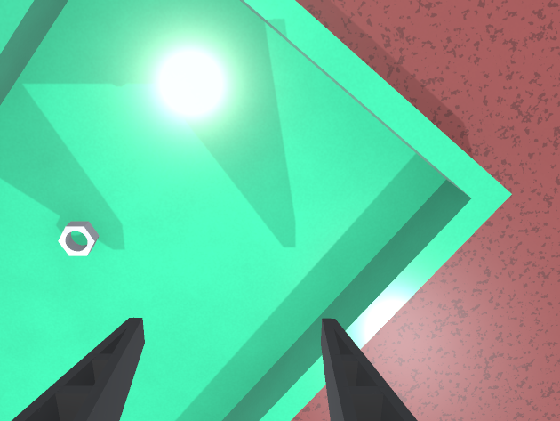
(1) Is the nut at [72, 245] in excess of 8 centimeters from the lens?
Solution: Yes
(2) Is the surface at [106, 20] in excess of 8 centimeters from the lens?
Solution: Yes
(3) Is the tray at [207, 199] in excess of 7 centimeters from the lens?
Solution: Yes
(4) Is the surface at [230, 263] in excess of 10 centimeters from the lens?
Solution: Yes
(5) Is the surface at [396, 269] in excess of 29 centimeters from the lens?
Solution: No
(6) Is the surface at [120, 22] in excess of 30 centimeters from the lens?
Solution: No
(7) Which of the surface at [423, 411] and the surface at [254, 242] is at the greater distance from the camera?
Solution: The surface at [423, 411]
